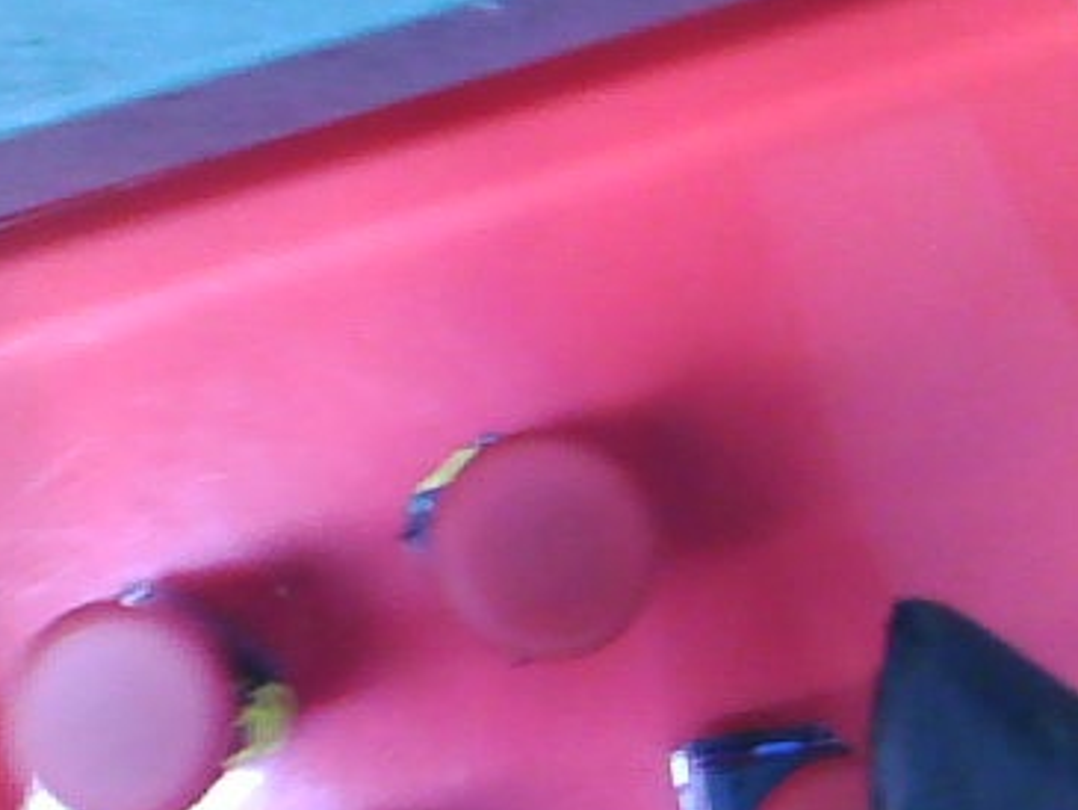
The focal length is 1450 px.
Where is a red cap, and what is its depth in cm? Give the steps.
Location: (128, 702)
Edge pixels: (28, 662), (224, 760)
Apparent span = √((224 − 28)² + (760 − 662)²) = 219 px
Actual span ≈ 3.6 cm
Depth = focal length × actual span / apparent span = 1450 × 3.6 / 219 = 23.8 cm
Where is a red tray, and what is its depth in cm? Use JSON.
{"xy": [928, 261], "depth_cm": 32.6}
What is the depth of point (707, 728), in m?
0.310
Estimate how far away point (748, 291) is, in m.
0.326
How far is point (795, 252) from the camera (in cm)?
32.7
